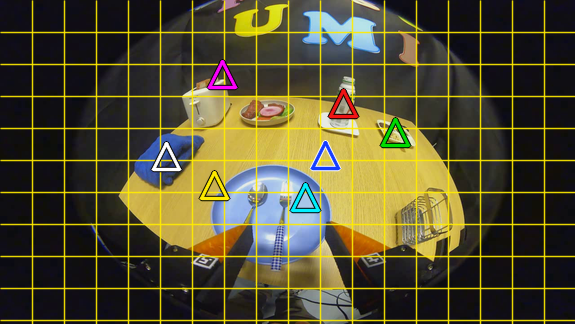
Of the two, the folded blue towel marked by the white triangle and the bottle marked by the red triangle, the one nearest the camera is the folded blue towel.
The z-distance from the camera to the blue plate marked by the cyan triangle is twenty-seven centimetres.
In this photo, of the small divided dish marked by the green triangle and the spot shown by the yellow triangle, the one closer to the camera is the spot shown by the yellow triangle.
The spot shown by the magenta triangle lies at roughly sixty-two centimetres from the camera.
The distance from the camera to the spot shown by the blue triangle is thirty-six centimetres.
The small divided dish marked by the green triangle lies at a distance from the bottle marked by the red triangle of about twenty-five centimetres.
